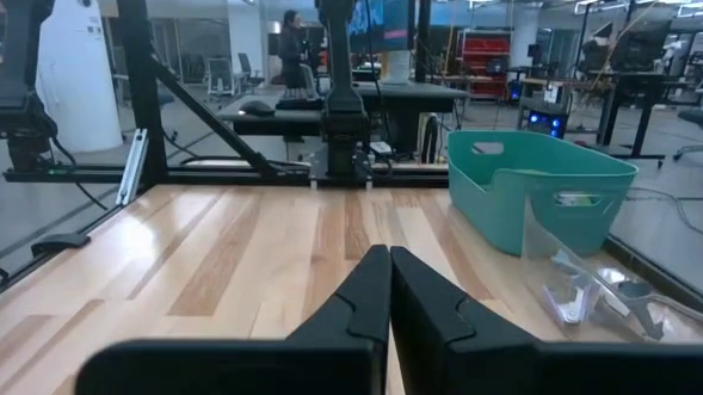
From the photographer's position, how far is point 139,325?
36.6 centimetres

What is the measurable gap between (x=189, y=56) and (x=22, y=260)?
13.614 ft

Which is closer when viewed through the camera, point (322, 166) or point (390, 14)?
point (322, 166)

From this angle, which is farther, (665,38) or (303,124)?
(665,38)

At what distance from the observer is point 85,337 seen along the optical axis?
1.145 ft

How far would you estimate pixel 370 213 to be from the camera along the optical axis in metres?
0.642

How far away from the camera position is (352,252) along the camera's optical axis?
51.5cm

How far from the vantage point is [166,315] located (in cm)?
38.1

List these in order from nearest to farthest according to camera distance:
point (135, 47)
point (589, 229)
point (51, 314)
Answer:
point (51, 314)
point (589, 229)
point (135, 47)

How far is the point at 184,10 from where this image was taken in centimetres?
400.5

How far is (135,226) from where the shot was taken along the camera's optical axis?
576mm

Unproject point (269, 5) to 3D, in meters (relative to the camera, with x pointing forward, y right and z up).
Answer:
(3.934, -0.842, 1.964)

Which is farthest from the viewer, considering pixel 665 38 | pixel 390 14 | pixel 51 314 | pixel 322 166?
pixel 665 38

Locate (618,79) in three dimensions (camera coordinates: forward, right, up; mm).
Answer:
(3883, 2721, 1204)

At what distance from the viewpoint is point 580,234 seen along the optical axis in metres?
0.488

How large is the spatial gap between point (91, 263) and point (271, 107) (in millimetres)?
808

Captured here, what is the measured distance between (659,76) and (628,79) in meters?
0.276

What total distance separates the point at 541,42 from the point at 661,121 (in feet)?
7.331

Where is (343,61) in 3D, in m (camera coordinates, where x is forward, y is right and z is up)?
(0.739, -0.016, 0.260)

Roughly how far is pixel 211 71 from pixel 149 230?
13.133 feet

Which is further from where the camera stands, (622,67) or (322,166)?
(622,67)

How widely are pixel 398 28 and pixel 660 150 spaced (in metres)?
5.162

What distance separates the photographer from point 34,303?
0.393 m
